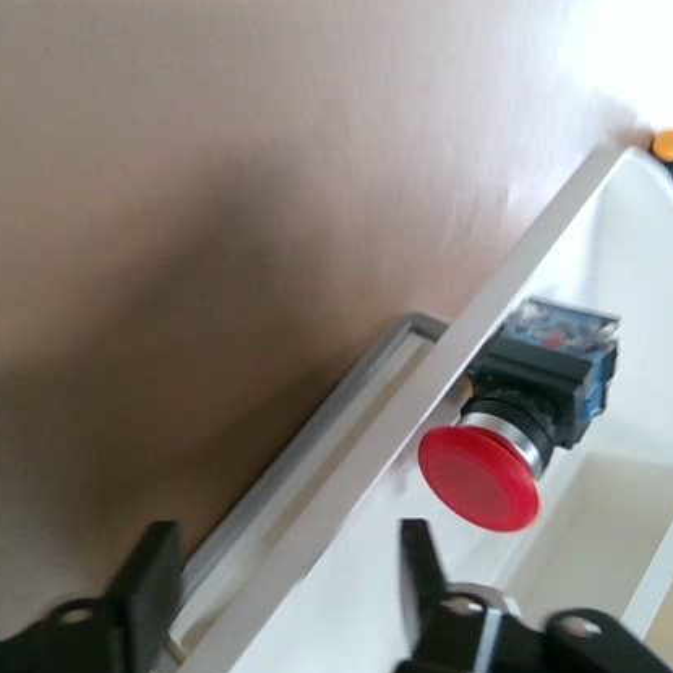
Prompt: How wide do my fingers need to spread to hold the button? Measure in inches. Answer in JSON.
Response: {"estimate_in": 1.7}

